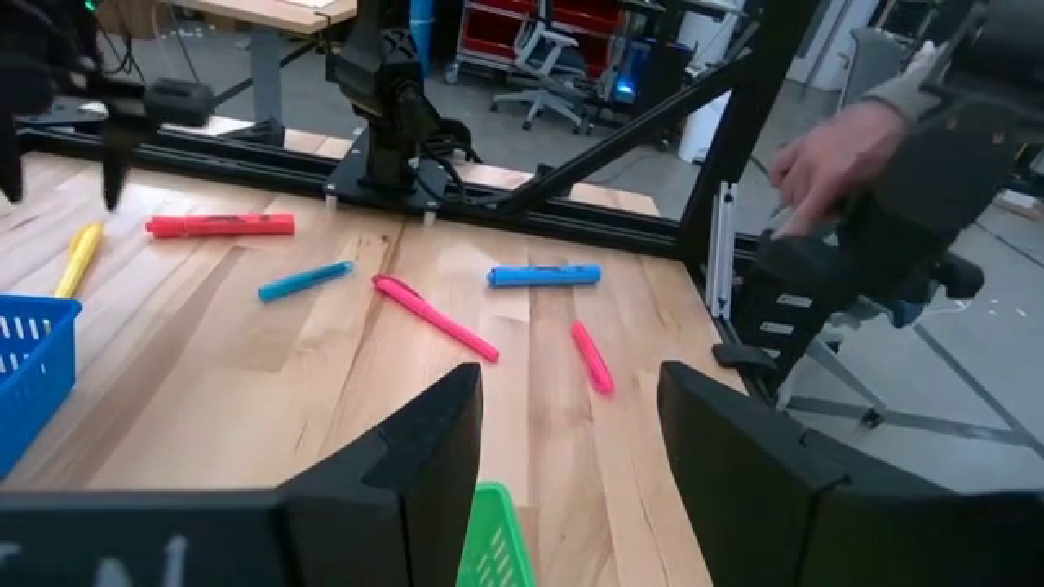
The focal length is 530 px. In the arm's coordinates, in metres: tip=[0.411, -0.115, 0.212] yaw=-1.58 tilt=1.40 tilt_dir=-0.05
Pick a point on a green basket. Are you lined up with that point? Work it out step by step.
Green basket: pixel (495, 560)
Spot straight below the gripper: below the image
Offset right in the image: about 0.014 m
Offset up in the image: about 0.075 m
Image right, in the arm's axes = (cos(yaw), sin(yaw)) = (cos(-1.58), sin(-1.58)) = (-0.009, -1.000)
Image up, in the arm's axes = (-sin(yaw), cos(yaw)) = (1.000, -0.009)
Move = offset right * image right + offset up * image up = 0.014 * (-0.009, -1.000) + 0.075 * (1.000, -0.009) = (0.075, -0.015) m
New position = tip + move = (0.411, -0.115) + (0.075, -0.015) = (0.486, -0.130) m
Length of the move = sqrt(0.075^2 + (-0.015)^2) = 0.076 m
Lined up (within 0.02 m)? 0.076 >= 0.02, so no
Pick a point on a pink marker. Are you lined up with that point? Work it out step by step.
Pink marker: pixel (389, 286)
Spot straight below the gripper: below the image
Offset right in the image: about -0.094 m
Offset up in the image: about 0.325 m
Image right, in the arm's axes = (cos(yaw), sin(yaw)) = (cos(-1.58), sin(-1.58)) = (-0.009, -1.000)
Image up, in the arm's axes = (-sin(yaw), cos(yaw)) = (1.000, -0.009)
Move = offset right * image right + offset up * image up = -0.094 * (-0.009, -1.000) + 0.325 * (1.000, -0.009) = (0.326, 0.091) m
New position = tip + move = (0.411, -0.115) + (0.326, 0.091) = (0.737, -0.024) m
Length of the move = sqrt(0.326^2 + 0.091^2) = 0.338 m
Lined up (within 0.02 m)? 0.338 >= 0.02, so no
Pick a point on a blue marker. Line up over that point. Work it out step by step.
Blue marker: pixel (571, 274)
Spot straight below the gripper: below the image
Offset right in the image: about 0.075 m
Offset up in the image: about 0.395 m
Image right, in the arm's axes = (cos(yaw), sin(yaw)) = (cos(-1.58), sin(-1.58)) = (-0.009, -1.000)
Image up, in the arm's axes = (-sin(yaw), cos(yaw)) = (1.000, -0.009)
Move = offset right * image right + offset up * image up = 0.075 * (-0.009, -1.000) + 0.395 * (1.000, -0.009) = (0.394, -0.079) m
New position = tip + move = (0.411, -0.115) + (0.394, -0.079) = (0.805, -0.194) m
Length of the move = sqrt(0.394^2 + (-0.079)^2) = 0.402 m
Already lined up (within 0.02 m)? 0.402 >= 0.02, so no
